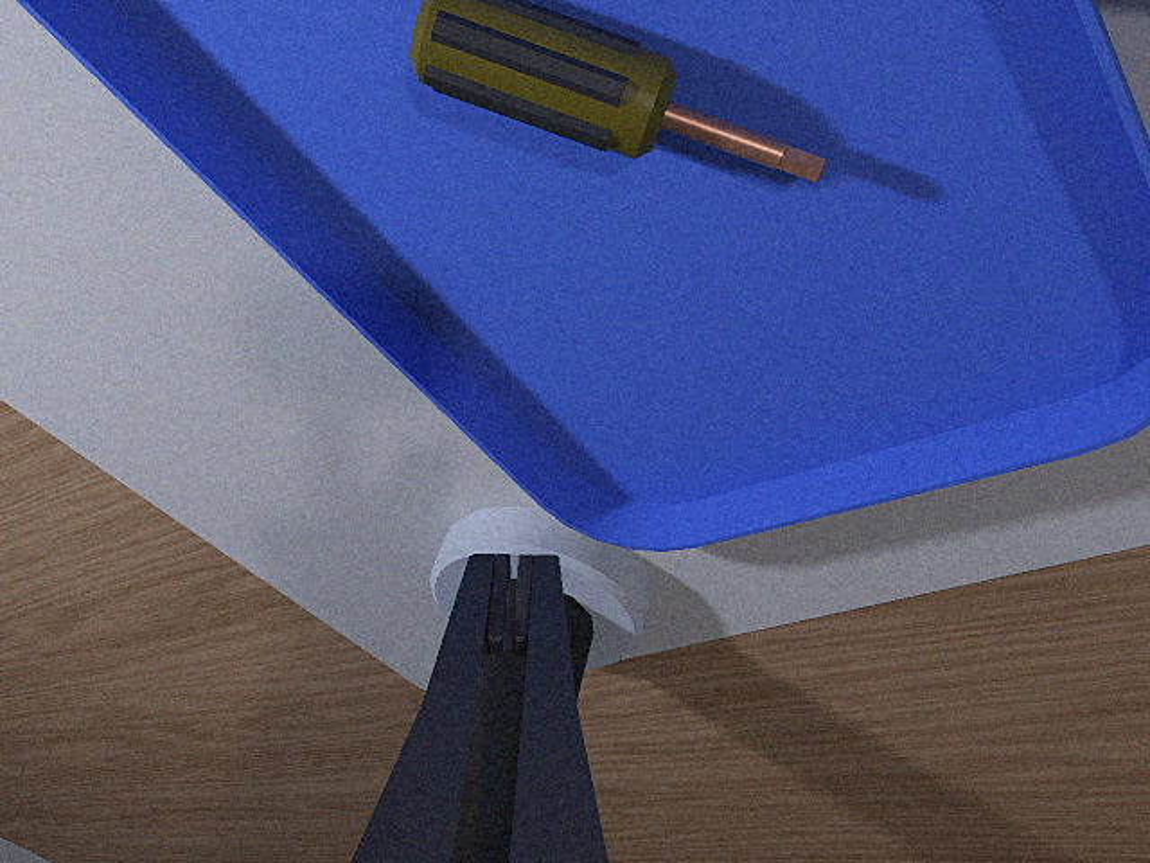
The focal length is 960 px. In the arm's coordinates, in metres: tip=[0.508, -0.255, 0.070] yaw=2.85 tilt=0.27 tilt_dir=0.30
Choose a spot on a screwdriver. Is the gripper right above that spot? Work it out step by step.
Screwdriver: at (572, 81)
Spot straight below the gripper: (667, 107)
Error right in the image ≈ -0.018 m
Error up in the image ≈ 0.017 m
Image right, in the arm's axes = (cos(yaw), sin(yaw)) = (cos(2.85), sin(2.85)) = (-0.958, 0.287)
Image up, in the arm's axes = (-sin(yaw), cos(yaw)) = (-0.287, -0.958)
Move = error right · image right + error up · image up = -0.018 · (-0.958, 0.287) + 0.017 · (-0.287, -0.958) = (0.012, -0.021) m
Target = tip + move = (0.508, -0.255) + (0.012, -0.021) = (0.520, -0.276) m
Length of the move = √(0.012² + (-0.021)²) = 0.024 m
Lined up (within 0.02 m)? 0.024 ≥ 0.02, so no
